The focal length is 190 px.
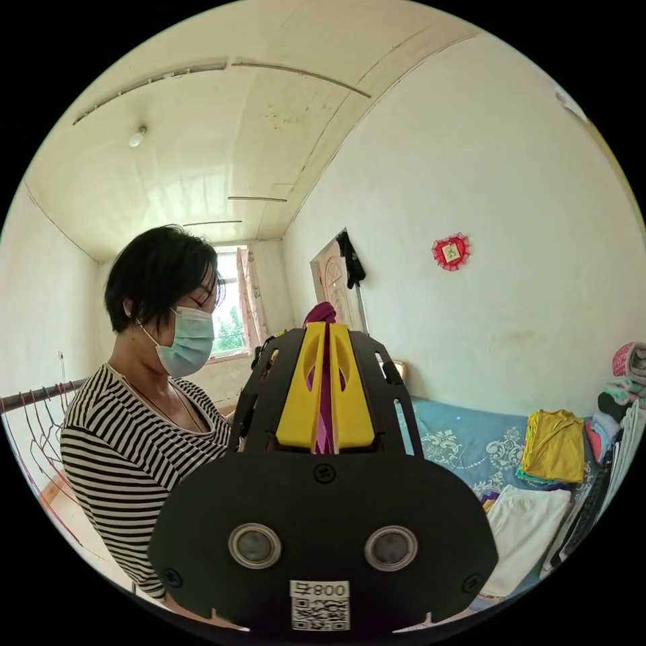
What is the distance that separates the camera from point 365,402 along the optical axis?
0.233ft

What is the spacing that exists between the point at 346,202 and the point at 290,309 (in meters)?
2.258

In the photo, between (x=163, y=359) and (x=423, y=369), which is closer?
(x=163, y=359)

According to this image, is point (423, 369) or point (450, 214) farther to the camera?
point (423, 369)

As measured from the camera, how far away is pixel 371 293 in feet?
5.353

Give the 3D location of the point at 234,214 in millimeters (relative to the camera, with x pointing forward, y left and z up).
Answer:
(2434, 1411, 1802)

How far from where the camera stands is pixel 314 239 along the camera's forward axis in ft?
7.989

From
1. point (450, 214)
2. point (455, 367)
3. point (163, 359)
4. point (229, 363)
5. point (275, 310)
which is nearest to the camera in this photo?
point (163, 359)

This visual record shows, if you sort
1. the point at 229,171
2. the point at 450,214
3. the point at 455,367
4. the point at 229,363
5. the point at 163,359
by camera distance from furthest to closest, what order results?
1. the point at 229,363
2. the point at 229,171
3. the point at 455,367
4. the point at 450,214
5. the point at 163,359

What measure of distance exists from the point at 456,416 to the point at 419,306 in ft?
2.499

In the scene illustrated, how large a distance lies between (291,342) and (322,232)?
244.8 centimetres

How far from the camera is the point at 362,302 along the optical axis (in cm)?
177.4

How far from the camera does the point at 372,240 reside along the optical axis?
4.921ft

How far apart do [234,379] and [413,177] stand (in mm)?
3453

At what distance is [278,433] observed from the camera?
60 mm

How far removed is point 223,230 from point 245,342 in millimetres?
2050

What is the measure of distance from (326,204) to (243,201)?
1.225 m

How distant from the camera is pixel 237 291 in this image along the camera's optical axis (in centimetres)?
328.5

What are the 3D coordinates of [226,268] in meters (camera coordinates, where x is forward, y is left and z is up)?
(3.270, 1.911, 1.184)

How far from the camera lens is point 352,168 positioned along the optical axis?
58.06 inches

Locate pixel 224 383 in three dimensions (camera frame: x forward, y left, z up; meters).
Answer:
(2.835, 1.685, -0.904)

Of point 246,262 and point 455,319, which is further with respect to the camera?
point 246,262

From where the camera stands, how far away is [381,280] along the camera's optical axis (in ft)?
4.937
